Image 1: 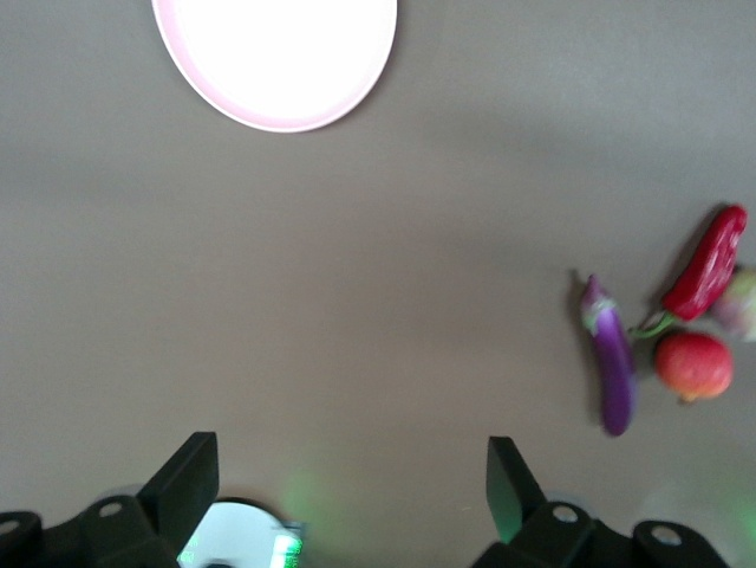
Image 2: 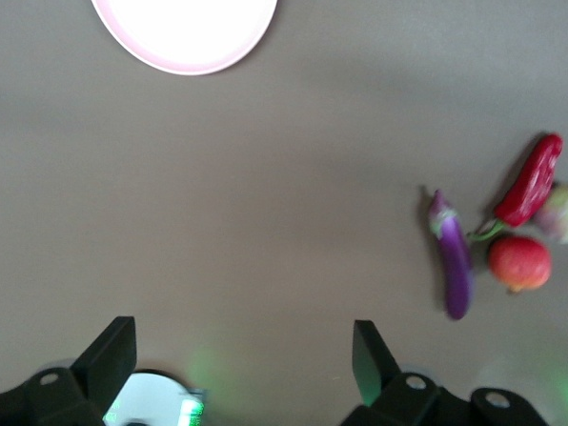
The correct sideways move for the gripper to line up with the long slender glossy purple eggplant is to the right.
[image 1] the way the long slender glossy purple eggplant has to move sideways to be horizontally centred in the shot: left.
